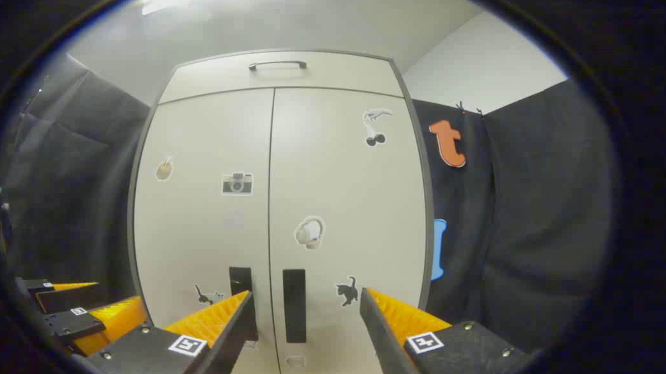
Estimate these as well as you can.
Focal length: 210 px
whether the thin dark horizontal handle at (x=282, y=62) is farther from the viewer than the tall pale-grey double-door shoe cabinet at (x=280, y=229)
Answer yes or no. Yes
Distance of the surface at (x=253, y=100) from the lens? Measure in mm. ~306 millimetres
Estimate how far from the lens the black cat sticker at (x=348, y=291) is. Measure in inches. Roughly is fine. ~10 inches
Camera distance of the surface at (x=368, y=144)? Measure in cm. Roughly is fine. ~33 centimetres
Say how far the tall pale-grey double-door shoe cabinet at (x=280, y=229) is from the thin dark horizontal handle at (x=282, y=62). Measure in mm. ~368 millimetres
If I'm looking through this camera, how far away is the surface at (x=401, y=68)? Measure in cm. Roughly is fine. ~217 centimetres
